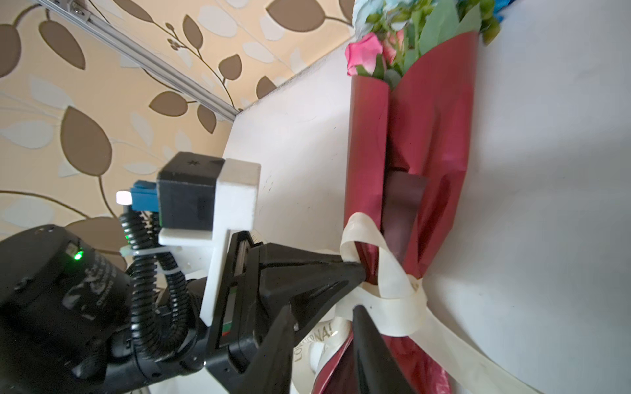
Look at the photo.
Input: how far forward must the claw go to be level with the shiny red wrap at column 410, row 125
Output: 13.6cm.
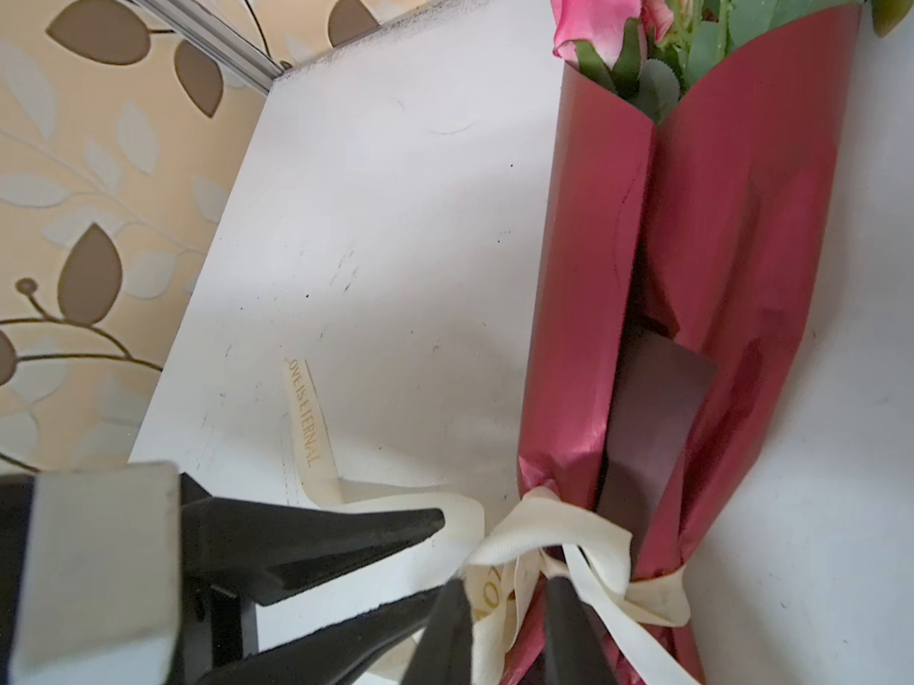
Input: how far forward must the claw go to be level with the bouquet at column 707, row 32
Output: 19.6cm.
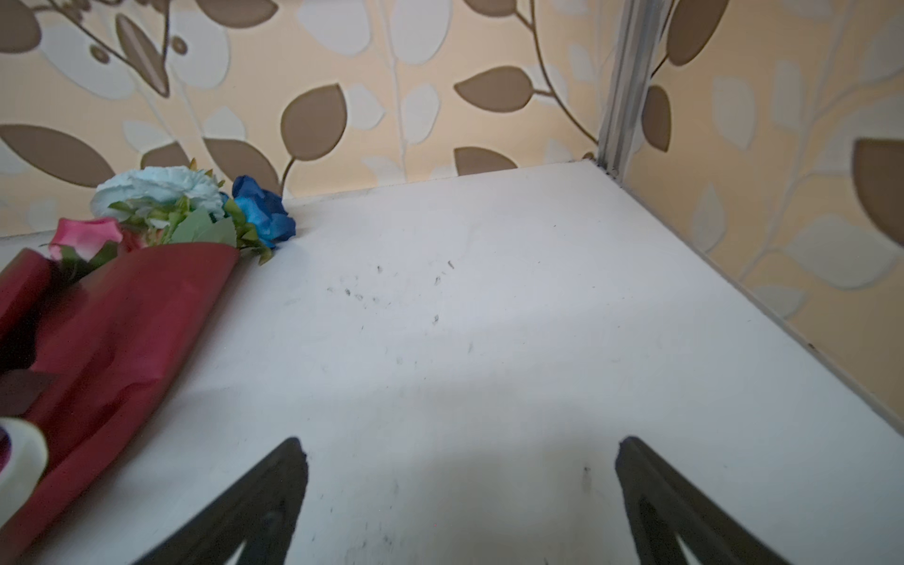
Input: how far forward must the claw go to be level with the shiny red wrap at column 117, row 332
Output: 11.5cm.
